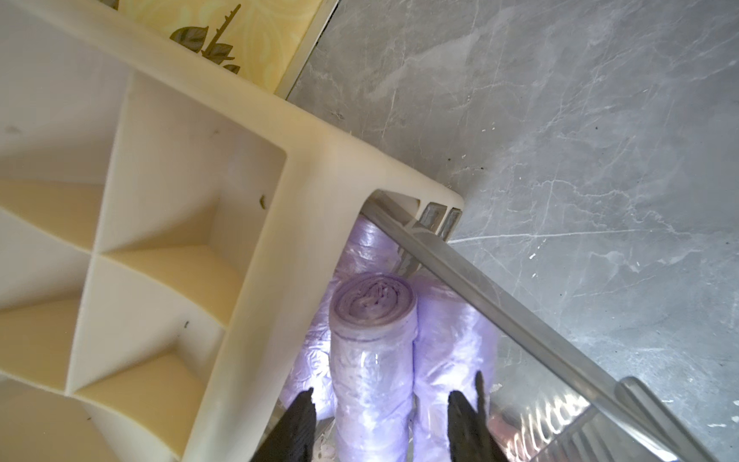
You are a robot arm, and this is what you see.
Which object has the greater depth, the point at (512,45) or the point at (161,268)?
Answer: the point at (512,45)
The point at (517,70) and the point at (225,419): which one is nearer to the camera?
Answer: the point at (225,419)
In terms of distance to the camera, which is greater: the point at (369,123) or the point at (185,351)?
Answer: the point at (369,123)
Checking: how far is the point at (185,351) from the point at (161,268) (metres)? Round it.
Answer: around 0.05 meters
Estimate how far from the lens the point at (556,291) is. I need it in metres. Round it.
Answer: around 0.27 meters
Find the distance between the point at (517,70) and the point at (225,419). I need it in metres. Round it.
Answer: around 0.33 meters
